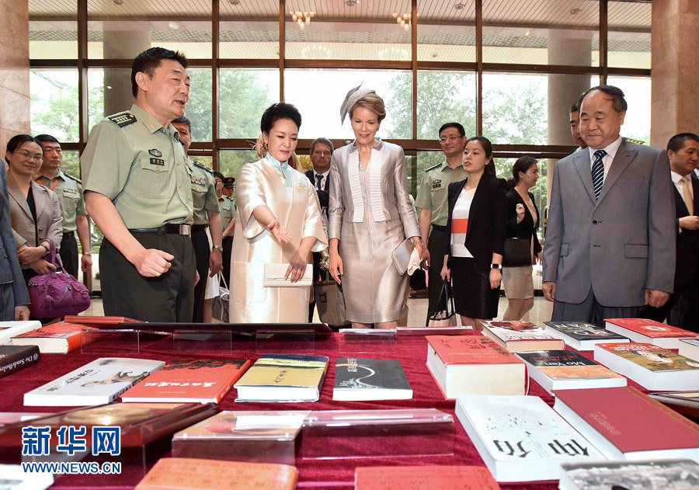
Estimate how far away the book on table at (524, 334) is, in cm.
118.5
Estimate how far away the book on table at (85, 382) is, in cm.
89.1
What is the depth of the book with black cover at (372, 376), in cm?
91.6
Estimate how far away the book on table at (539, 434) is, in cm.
65.6
